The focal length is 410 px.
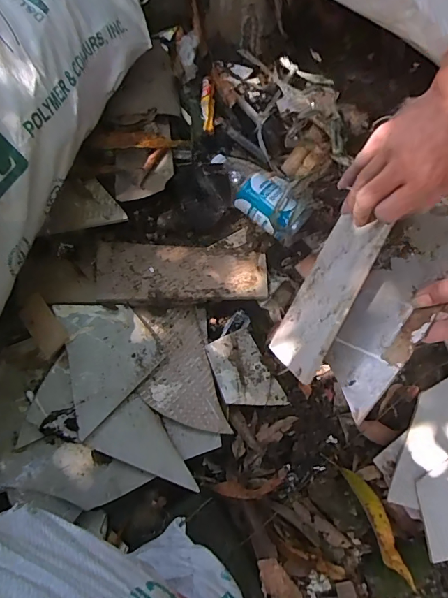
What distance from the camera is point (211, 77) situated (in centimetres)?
77.1

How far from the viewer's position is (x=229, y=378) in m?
0.681

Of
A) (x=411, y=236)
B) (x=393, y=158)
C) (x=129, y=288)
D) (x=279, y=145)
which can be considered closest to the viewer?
(x=393, y=158)

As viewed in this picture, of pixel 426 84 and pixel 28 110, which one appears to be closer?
pixel 28 110

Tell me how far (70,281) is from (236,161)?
372mm

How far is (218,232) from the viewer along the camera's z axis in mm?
763

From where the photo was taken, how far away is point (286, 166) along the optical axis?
2.137ft

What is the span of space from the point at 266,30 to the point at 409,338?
63.7cm

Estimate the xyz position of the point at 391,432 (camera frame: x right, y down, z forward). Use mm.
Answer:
(273, 218, 665)

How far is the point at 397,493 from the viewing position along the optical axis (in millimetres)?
621

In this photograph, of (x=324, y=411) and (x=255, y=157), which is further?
(x=255, y=157)

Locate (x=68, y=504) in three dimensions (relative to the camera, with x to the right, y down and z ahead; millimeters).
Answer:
(-222, 292, 579)

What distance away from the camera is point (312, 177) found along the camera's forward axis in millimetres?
663

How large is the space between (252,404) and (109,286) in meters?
0.310

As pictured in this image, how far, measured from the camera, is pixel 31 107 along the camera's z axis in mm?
536

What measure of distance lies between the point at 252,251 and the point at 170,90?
0.352 meters

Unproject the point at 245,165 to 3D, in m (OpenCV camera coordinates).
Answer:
(0.040, -0.251, 0.764)

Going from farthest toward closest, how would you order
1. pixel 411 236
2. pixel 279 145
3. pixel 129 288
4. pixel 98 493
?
pixel 279 145 > pixel 129 288 > pixel 98 493 > pixel 411 236

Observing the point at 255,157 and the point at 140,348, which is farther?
the point at 255,157

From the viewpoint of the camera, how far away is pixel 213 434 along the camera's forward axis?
64.8 centimetres

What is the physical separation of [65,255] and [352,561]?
695 millimetres

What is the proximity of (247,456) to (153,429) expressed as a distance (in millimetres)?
163

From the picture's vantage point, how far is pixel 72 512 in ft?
1.897
